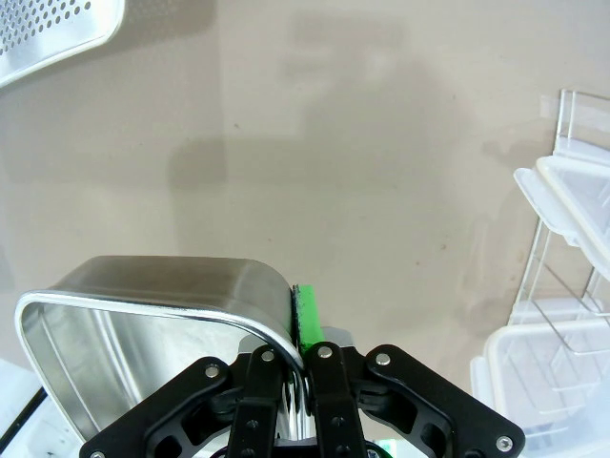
<question>How far from the camera would you say the point at column 472, row 31 is in mm? Reply in plain English.</question>
<answer>Close to 208 millimeters.</answer>
<question>Estimate how far from the lens the point at column 153, row 65 is. (in mm) Reply in plain English.</question>
<answer>Roughly 238 millimeters.</answer>
<question>How far does the point at column 178, row 146 lie from the point of view of this shot in mm? Reply in plain English.</question>
<answer>Depth: 262 millimeters.</answer>
<question>closer one? the point at column 258, row 437 / the point at column 108, row 93
Reply in plain English.</question>
<answer>Should be the point at column 258, row 437.</answer>
<question>Is distance camera to the point at column 508, row 111 smaller than 100 millimeters? Answer yes or no.</question>
<answer>no</answer>
<question>Please give distance of the point at column 472, row 31 from the point at column 153, row 65. (in mm) Reply in plain English.</question>
<answer>The distance is about 248 millimeters.</answer>
